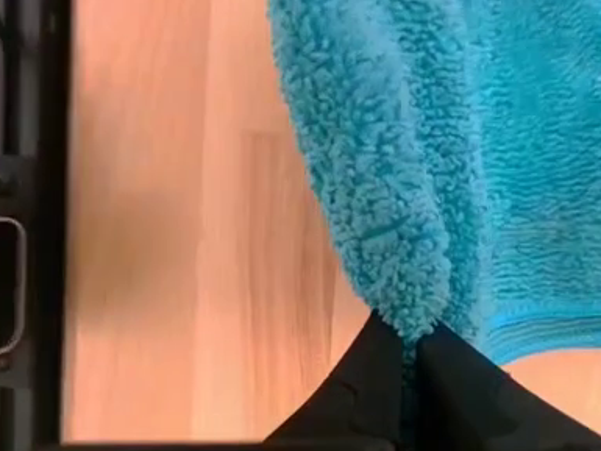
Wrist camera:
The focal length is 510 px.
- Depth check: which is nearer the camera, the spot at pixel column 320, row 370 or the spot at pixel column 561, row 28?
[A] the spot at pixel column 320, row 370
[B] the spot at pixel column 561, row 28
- B
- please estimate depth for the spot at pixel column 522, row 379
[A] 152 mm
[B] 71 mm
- A
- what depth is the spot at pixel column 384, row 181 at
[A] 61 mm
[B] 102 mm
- B
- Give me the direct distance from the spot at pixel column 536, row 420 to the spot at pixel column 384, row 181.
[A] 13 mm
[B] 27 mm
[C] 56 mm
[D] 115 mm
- C
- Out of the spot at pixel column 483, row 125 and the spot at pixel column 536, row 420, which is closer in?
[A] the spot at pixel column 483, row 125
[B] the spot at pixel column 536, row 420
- B
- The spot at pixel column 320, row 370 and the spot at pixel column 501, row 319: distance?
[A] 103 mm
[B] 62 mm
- B
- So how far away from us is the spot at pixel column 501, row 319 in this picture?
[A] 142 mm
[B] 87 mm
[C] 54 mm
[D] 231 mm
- A
